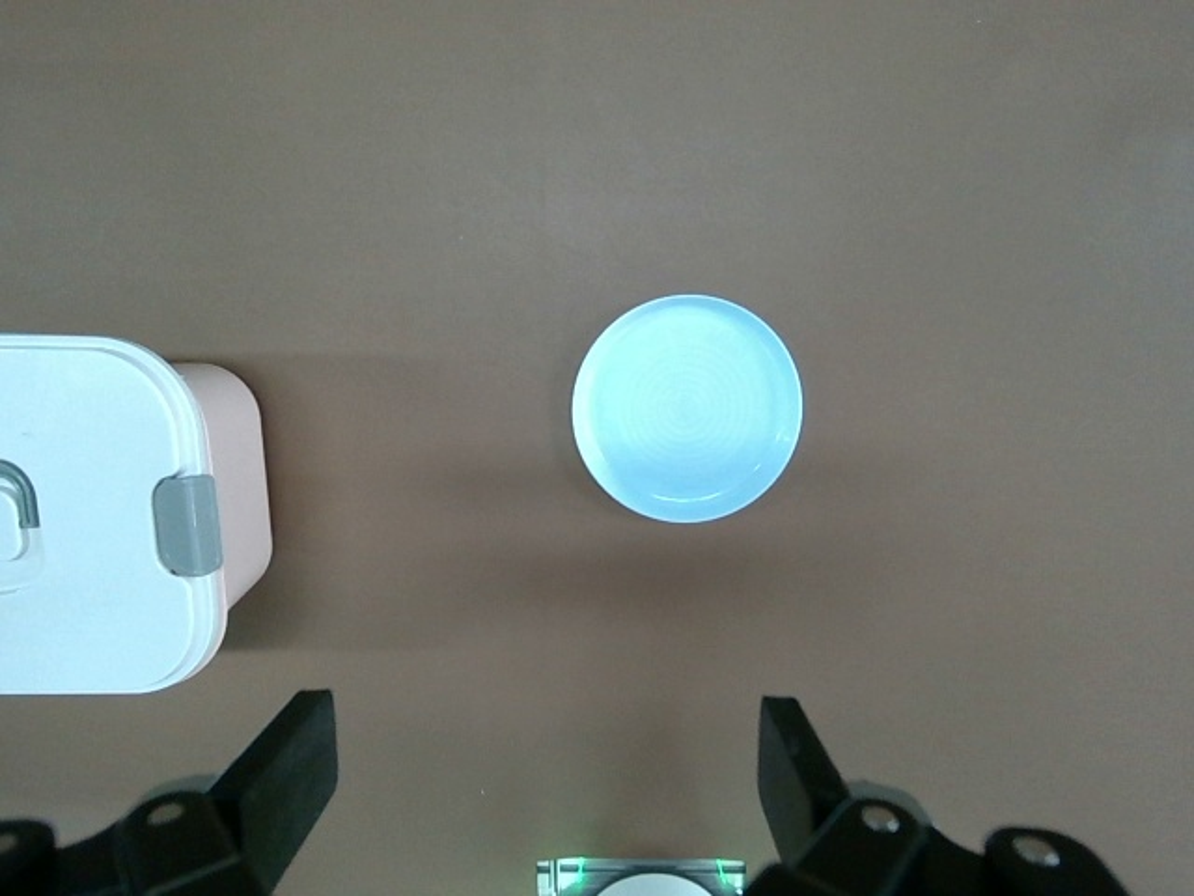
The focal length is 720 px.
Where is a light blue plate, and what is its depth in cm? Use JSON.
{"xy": [685, 400], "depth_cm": 59.0}
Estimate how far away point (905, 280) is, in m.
0.58
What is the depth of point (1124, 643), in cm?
63.1
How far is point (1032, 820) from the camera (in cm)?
66.4
